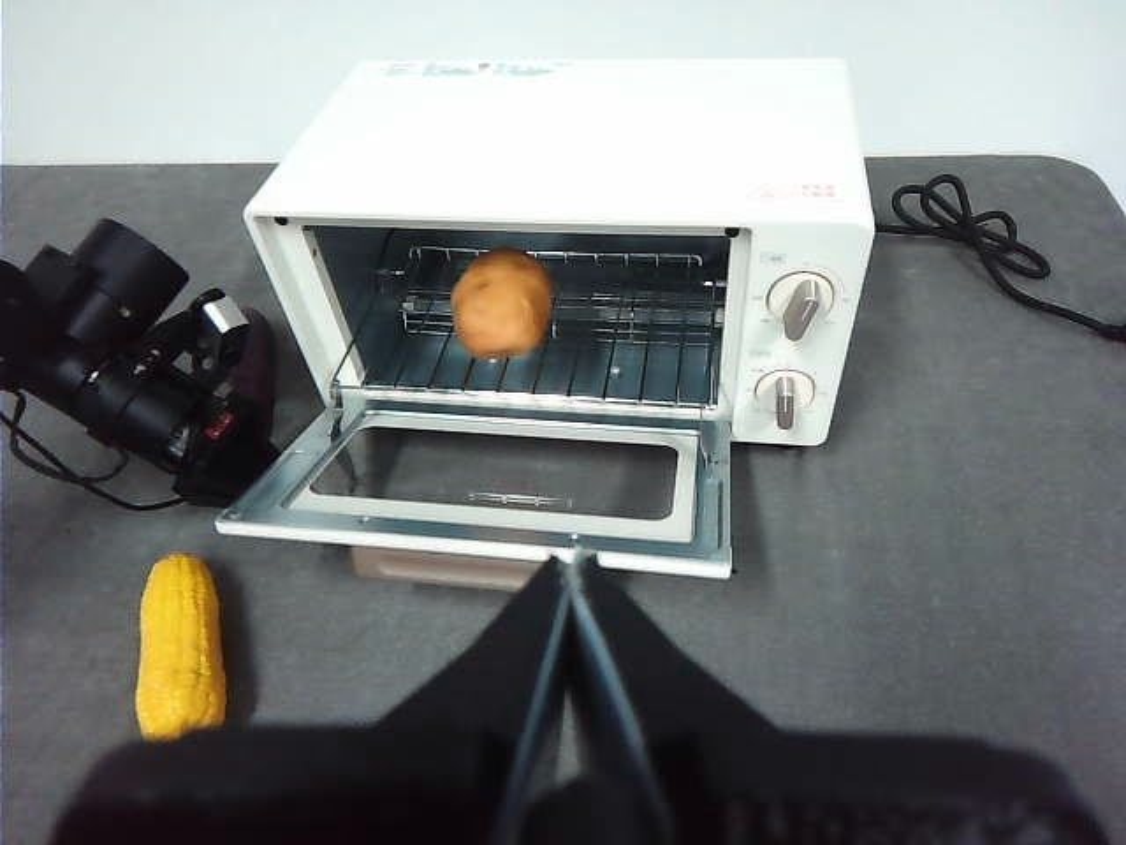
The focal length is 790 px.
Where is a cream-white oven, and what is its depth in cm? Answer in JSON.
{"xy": [579, 141], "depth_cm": 49.7}
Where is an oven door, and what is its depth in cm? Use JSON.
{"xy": [474, 530], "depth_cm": 45.7}
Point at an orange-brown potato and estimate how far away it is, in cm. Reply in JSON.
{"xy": [504, 303], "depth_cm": 49.9}
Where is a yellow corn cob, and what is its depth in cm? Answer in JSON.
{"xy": [180, 646], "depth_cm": 45.2}
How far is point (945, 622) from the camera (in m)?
0.48
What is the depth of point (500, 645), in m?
0.10
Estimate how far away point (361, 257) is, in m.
0.55
